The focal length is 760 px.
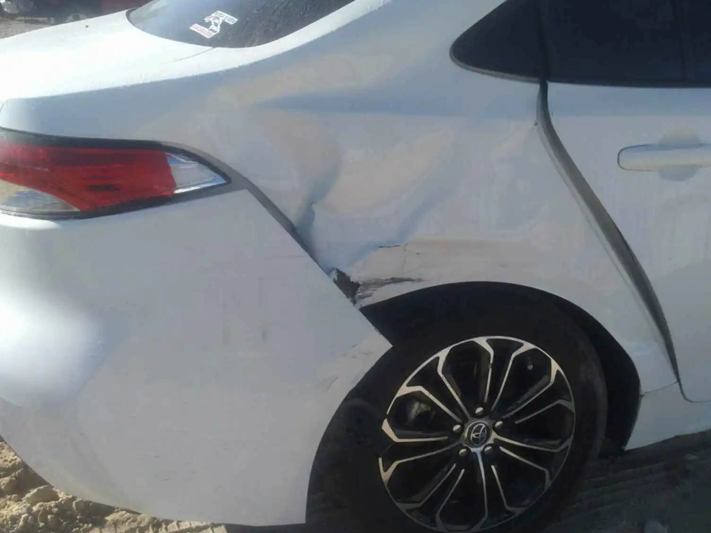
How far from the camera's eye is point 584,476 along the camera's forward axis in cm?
221

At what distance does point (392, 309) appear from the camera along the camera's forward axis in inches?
70.0

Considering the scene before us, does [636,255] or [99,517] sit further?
[99,517]

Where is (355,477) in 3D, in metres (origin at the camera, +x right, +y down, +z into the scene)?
(0.00, 0.54, 1.94)

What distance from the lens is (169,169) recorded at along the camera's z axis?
1588 mm

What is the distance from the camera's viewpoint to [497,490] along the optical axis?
213 centimetres

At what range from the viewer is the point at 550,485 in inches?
86.0

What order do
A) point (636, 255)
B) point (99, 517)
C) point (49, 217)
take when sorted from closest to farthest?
point (49, 217), point (636, 255), point (99, 517)

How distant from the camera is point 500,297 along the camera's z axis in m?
1.87

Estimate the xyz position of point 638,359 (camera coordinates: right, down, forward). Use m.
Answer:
(0.77, 0.25, 2.04)

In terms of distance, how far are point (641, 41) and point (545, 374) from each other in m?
0.89

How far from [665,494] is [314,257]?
1.58 metres

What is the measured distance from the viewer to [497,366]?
1.96 metres

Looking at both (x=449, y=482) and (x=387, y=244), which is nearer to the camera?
(x=387, y=244)

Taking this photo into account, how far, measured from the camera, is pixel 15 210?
1.65 m

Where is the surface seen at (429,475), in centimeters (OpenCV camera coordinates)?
(20, 57, 207)

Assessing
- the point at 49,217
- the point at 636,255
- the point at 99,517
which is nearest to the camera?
the point at 49,217

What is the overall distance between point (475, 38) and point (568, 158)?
356 mm

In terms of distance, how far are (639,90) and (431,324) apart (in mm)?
778

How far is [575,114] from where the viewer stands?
1779 mm

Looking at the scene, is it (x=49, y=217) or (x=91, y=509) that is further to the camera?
(x=91, y=509)

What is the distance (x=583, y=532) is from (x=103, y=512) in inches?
59.3

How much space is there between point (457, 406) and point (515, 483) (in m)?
0.38
